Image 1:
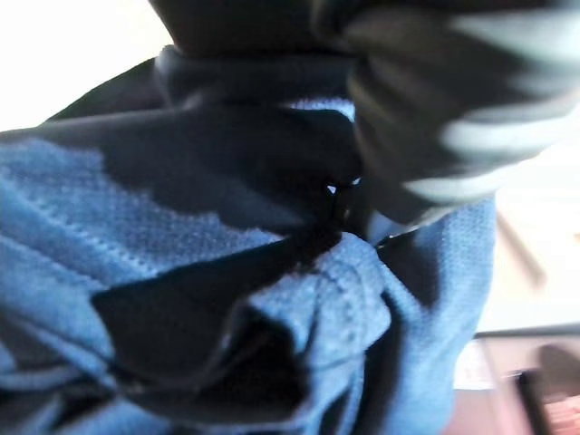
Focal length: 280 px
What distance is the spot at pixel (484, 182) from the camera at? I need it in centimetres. about 8.8cm
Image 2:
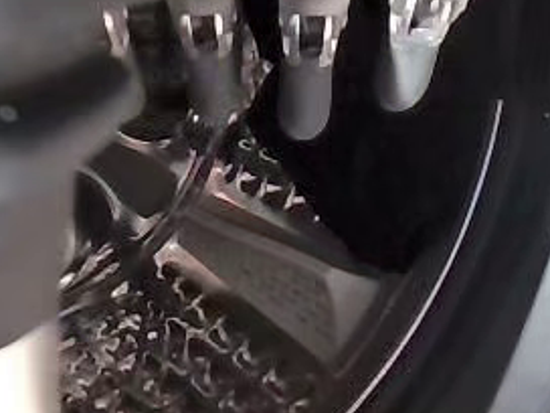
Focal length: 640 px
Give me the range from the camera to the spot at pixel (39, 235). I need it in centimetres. about 6.5cm
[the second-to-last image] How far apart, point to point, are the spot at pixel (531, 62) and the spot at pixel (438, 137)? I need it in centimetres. about 2.3cm
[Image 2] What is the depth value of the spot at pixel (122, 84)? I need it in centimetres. about 6.7cm
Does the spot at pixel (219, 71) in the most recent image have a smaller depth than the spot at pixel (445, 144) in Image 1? no
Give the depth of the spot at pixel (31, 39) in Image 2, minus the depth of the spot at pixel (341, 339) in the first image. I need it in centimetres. -3.3cm
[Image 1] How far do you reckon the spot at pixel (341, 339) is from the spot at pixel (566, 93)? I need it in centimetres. about 8.4cm
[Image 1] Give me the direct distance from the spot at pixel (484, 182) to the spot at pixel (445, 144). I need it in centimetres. about 2.4cm
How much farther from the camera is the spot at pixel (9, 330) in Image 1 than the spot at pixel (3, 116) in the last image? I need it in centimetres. 3.2cm
